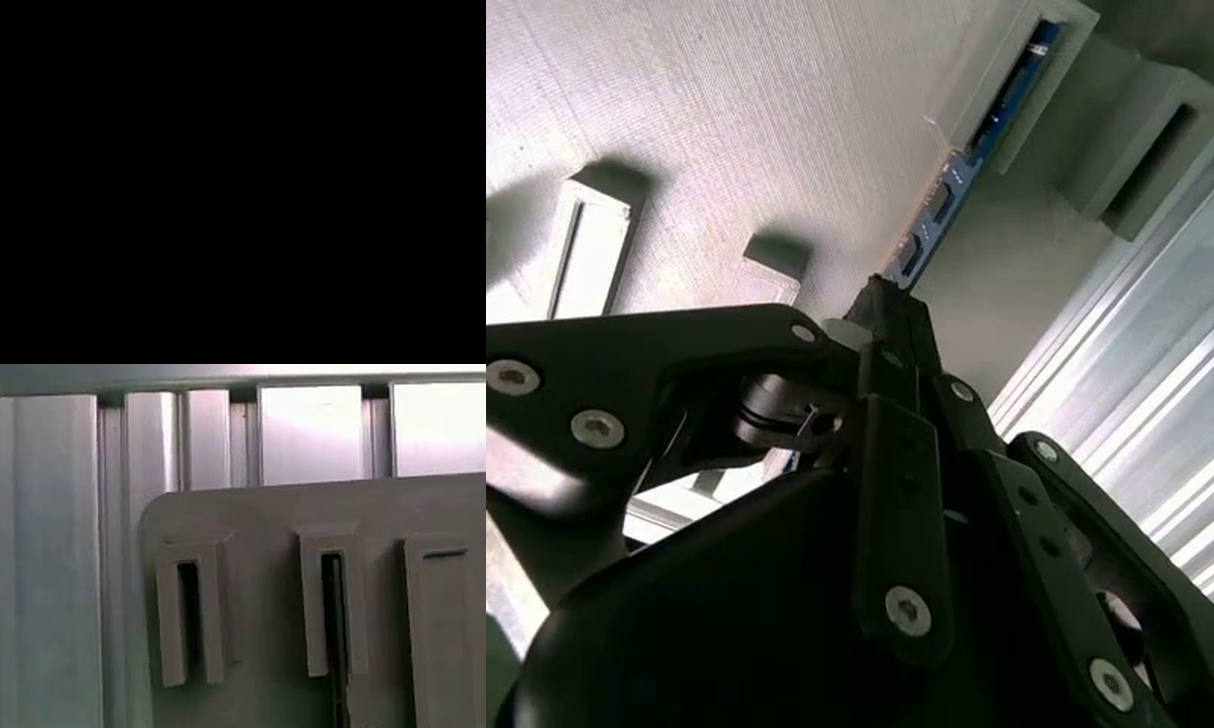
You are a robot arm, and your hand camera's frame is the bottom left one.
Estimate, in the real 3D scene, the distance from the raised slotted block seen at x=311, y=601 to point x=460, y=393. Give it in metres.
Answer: About 0.078 m.
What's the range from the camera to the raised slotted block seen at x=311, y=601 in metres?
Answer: About 0.166 m.
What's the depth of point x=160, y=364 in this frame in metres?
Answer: About 0.188 m.
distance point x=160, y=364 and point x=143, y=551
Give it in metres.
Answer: About 0.056 m.
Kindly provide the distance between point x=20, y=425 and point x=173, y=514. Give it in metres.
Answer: About 0.054 m.
